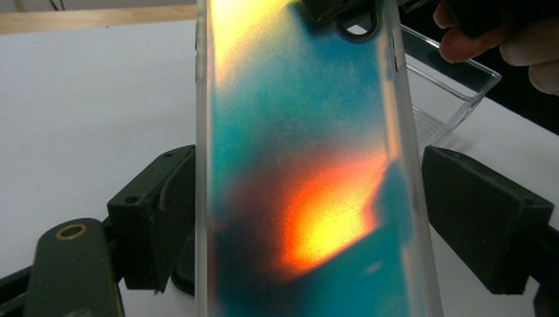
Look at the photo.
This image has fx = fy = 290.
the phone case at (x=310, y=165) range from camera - 8.9 cm.
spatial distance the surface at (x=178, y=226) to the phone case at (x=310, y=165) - 4.2 cm.
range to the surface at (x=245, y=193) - 8.7 cm.
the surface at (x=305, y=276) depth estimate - 8.1 cm.
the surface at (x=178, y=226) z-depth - 8.0 cm.
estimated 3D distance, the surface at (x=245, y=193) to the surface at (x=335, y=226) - 2.8 cm.
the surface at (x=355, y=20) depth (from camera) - 10.0 cm.
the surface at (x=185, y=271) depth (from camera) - 15.0 cm.
